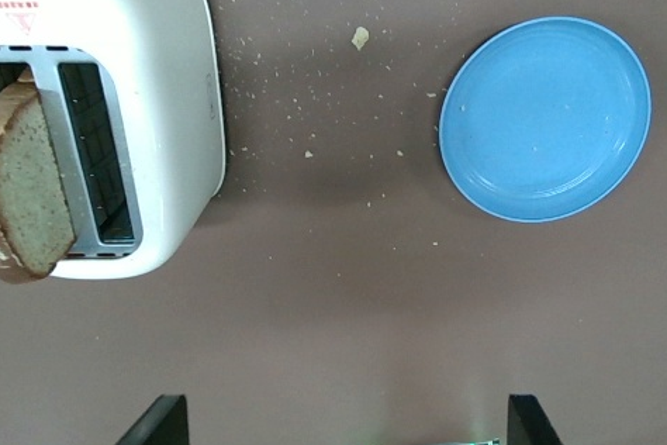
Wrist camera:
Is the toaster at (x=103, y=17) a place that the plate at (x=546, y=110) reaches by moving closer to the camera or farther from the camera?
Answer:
Closer
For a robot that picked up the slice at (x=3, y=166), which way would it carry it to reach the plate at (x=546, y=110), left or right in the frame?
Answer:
Right
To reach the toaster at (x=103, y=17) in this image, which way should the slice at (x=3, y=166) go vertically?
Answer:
Up
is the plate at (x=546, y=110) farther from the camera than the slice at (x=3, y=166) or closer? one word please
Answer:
Farther
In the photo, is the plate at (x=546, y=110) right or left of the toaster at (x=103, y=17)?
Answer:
Right
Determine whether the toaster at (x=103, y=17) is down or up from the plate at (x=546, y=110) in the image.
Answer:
Up
